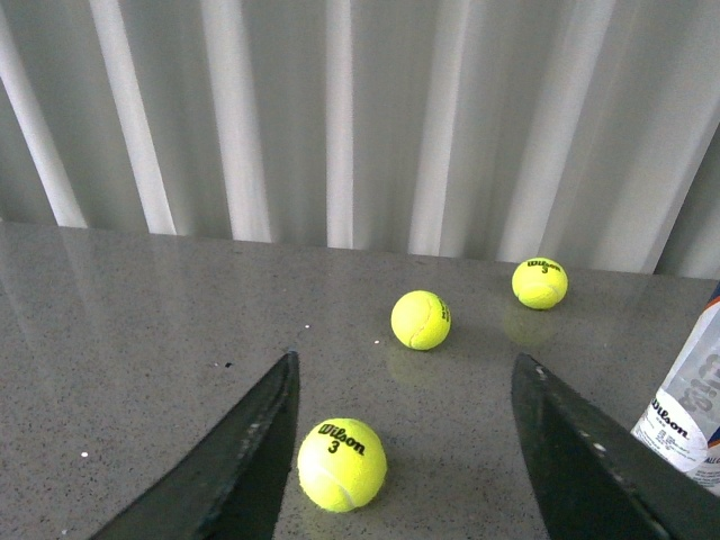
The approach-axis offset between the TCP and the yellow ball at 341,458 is 5.4 inches.
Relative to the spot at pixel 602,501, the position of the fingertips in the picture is higher.
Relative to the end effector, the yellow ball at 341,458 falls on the left.
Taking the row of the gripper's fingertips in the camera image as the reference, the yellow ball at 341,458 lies below it.
